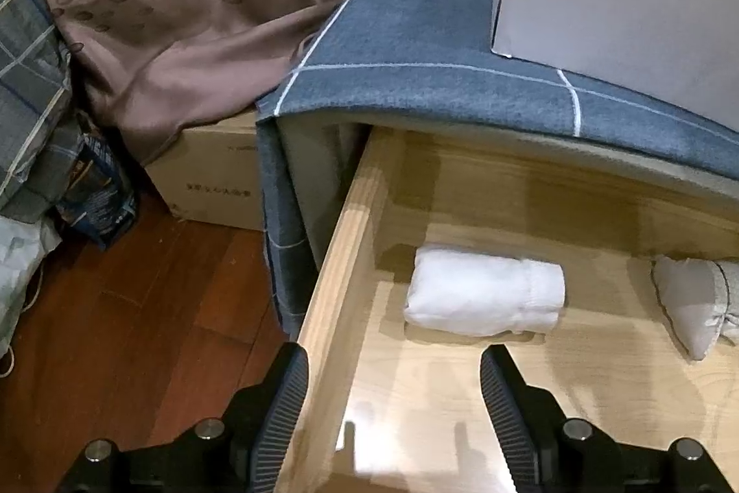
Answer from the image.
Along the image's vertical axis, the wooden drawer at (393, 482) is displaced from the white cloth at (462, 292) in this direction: down.
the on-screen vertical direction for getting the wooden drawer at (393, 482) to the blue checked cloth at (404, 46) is up
